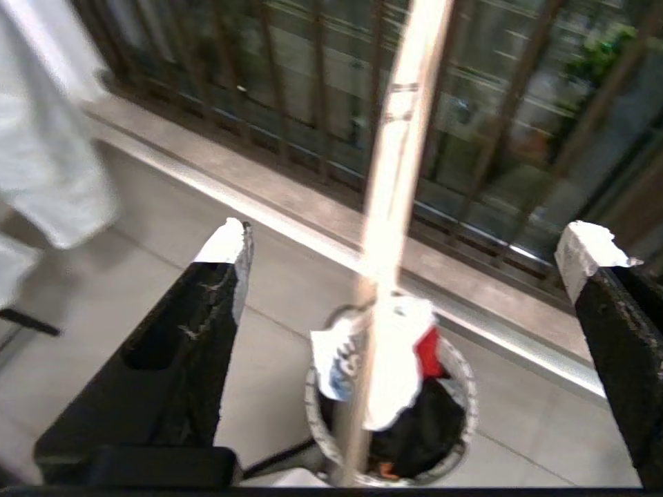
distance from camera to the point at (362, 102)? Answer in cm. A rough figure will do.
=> ~95 centimetres.
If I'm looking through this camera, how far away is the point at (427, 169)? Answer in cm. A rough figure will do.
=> ~101 centimetres.
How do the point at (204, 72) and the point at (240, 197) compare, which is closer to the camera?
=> The point at (204, 72).
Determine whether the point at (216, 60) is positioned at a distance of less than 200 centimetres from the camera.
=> Yes.
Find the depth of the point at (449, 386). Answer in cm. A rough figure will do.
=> ~106 centimetres.
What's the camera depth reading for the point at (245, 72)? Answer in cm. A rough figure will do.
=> ~110 centimetres.
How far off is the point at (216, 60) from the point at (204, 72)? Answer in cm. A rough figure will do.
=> ~9 centimetres.
